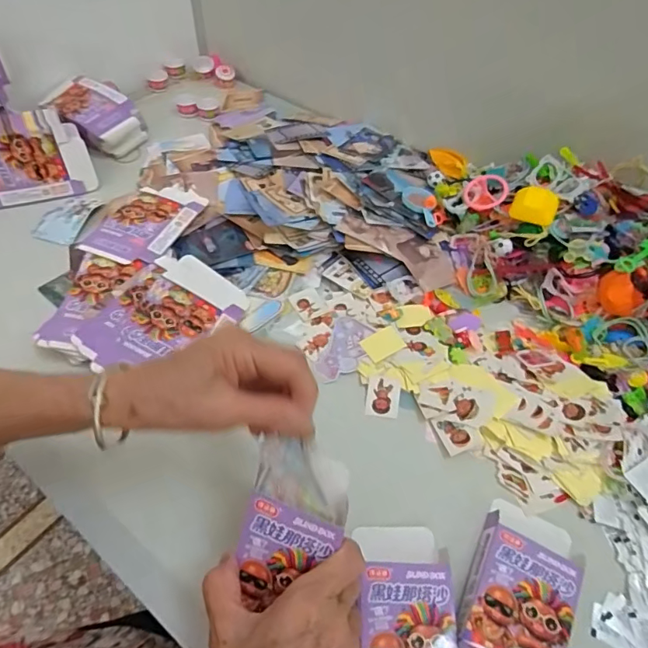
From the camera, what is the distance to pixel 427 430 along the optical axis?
440mm

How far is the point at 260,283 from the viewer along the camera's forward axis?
0.541m

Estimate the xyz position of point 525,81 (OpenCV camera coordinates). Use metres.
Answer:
(0.266, -0.321, 0.631)

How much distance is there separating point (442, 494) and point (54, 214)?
556 mm

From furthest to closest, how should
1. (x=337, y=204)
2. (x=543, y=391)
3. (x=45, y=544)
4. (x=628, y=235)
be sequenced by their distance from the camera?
(x=45, y=544) > (x=337, y=204) > (x=628, y=235) > (x=543, y=391)

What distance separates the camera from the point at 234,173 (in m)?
0.637

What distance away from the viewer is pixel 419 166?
2.183 ft

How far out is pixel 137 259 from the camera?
20.51 inches

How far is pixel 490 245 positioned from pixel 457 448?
0.819 feet

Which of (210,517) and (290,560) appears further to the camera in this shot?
(210,517)

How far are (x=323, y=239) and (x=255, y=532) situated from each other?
1.130ft

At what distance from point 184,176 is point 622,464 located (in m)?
0.585

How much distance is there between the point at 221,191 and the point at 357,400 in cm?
33.4

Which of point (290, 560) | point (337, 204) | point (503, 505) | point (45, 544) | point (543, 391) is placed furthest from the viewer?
point (45, 544)

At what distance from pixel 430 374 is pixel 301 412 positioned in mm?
203

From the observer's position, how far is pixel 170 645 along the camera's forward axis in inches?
16.67

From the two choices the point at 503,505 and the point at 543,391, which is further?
the point at 543,391

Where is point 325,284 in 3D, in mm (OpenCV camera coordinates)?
(2, -45, 547)

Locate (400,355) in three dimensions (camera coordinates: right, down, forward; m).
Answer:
(0.077, 0.032, 0.478)

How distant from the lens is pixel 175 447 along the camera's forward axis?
428 mm

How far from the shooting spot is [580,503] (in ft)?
1.309

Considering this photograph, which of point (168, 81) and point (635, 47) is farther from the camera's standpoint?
point (168, 81)

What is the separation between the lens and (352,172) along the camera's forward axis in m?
0.624
